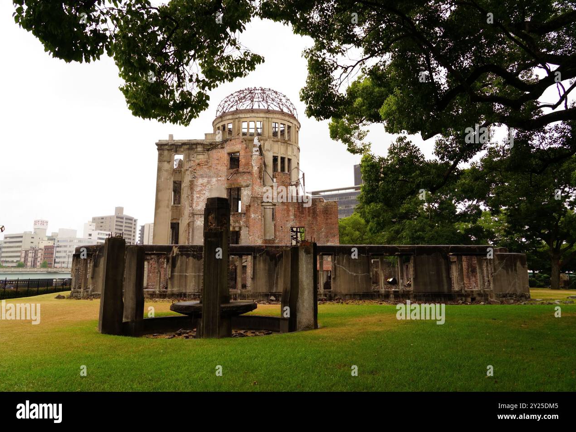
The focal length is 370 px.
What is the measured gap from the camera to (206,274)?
27.8 feet

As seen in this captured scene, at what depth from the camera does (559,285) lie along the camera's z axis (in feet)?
106

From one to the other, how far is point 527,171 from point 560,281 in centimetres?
2740

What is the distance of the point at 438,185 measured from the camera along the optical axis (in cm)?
1371

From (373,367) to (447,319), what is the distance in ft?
19.2

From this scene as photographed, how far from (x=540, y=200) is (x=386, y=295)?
19.0 m

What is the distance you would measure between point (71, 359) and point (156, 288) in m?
13.4

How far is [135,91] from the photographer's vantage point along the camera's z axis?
8970mm

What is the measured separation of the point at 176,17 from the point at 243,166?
83.7 feet

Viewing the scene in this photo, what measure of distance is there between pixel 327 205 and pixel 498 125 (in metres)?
20.5

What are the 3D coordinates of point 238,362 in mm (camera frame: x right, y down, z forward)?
(-781, 2319, 5842)

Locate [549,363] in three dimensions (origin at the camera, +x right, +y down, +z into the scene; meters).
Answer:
(3.98, 2.25, 5.61)

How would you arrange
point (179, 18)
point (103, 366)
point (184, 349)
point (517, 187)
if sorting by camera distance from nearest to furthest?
point (103, 366)
point (184, 349)
point (179, 18)
point (517, 187)

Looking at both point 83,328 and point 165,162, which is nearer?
point 83,328

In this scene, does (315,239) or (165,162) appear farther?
(165,162)

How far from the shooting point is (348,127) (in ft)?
63.0

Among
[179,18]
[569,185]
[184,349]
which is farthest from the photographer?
[569,185]

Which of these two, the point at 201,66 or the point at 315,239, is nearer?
the point at 201,66

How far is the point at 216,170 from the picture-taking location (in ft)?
112

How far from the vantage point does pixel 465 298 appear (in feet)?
55.6

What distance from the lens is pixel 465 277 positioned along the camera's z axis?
92.1 ft

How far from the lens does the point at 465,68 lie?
1012cm
